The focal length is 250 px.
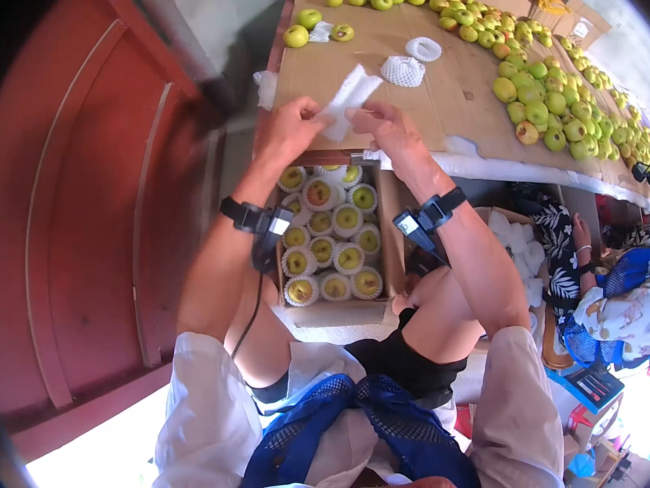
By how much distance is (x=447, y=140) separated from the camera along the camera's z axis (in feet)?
1.404

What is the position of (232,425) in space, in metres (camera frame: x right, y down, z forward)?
(-0.112, 0.208, 0.218)

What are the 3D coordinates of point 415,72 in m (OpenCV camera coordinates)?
(0.187, -0.374, 0.419)

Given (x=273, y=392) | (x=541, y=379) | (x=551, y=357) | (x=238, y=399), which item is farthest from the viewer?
(x=551, y=357)

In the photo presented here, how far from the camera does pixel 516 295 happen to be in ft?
0.806

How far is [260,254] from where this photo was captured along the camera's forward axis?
0.826 meters

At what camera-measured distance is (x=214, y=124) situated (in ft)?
2.909

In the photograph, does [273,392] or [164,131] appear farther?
[164,131]

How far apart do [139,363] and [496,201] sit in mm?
1197

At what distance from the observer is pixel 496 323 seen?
25.9cm

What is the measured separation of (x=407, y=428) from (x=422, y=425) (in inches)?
1.40

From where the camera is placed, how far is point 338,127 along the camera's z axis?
1.183 feet

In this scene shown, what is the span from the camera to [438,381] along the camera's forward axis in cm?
40.3

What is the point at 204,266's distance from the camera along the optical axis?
0.273m

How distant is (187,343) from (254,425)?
14.2 centimetres

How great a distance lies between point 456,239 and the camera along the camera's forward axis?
11.11 inches

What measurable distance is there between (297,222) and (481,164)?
0.453m

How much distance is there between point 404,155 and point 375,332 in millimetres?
673

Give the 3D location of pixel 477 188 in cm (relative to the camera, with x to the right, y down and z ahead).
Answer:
(54.1, -20.4, 75.6)

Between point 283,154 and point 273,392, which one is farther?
point 273,392

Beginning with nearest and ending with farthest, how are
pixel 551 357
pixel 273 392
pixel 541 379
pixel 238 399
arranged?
pixel 541 379
pixel 238 399
pixel 273 392
pixel 551 357

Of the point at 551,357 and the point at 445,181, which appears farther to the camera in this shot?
the point at 551,357

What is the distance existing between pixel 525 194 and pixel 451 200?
561mm
